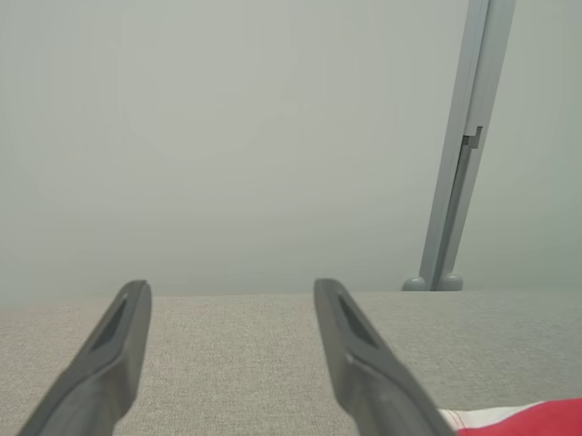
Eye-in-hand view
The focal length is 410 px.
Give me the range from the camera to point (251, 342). ~35.3 cm
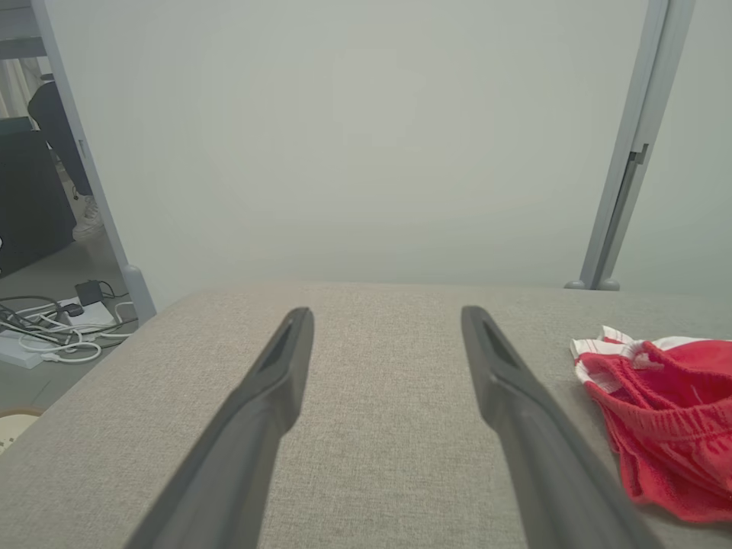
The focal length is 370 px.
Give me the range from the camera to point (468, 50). ~59.6 cm
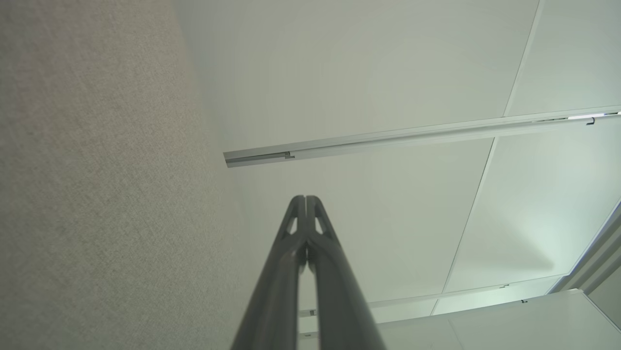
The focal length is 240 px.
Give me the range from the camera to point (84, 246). ~15.8 cm
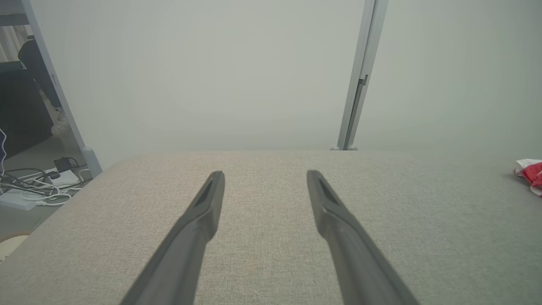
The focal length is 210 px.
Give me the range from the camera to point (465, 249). ~25.1 cm
